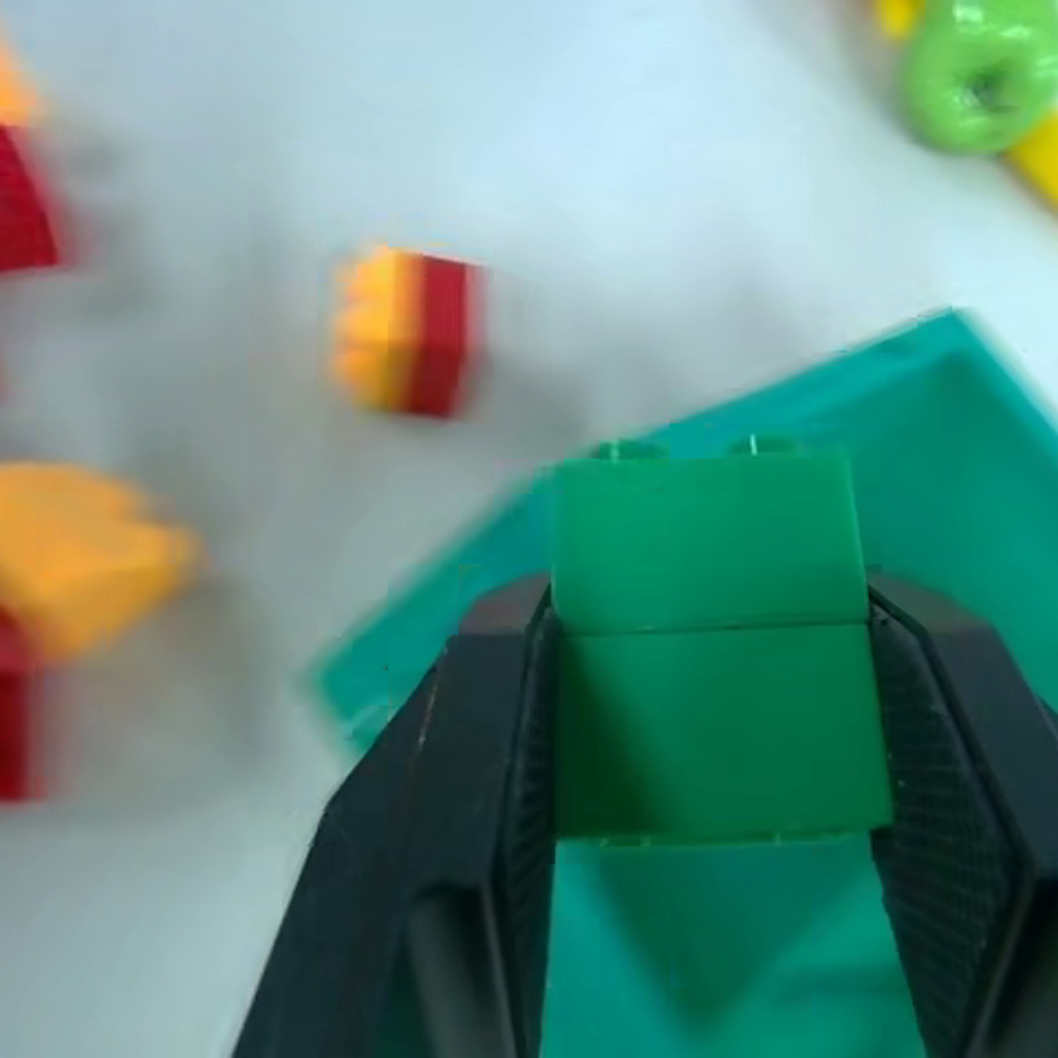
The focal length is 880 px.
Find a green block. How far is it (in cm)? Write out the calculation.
Pixel: (697, 737)
Edges: (715, 631), (725, 840)
Size in pixels = √((725 - 715)² + (840 - 631)²) = 209 px
Actual size ≈ 1.9 cm
Depth = focal length × actual size / size in pixels = 880 × 1.9 / 209 = 8.0 cm
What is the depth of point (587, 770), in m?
0.08
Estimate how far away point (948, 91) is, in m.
0.32
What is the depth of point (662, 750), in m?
0.08
